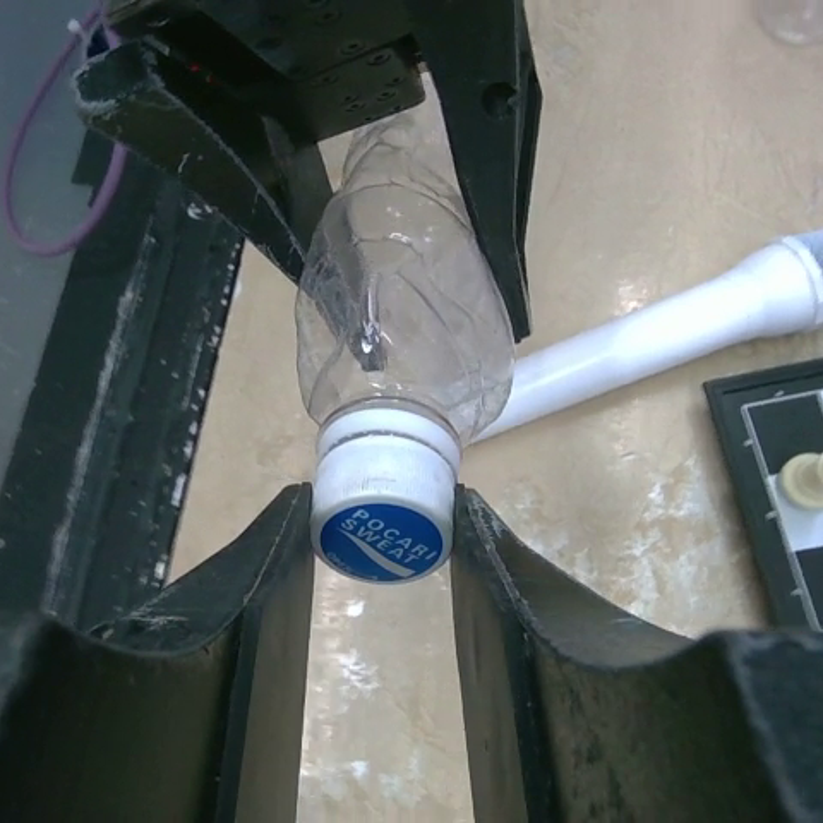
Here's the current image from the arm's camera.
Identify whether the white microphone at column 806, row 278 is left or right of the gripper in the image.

right

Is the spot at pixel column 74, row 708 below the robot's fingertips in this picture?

yes

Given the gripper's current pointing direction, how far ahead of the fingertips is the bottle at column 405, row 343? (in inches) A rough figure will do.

1 inch

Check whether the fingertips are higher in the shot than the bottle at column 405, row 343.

no

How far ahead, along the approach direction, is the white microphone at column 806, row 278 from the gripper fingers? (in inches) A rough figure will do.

7 inches

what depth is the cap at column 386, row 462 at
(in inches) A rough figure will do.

5 inches

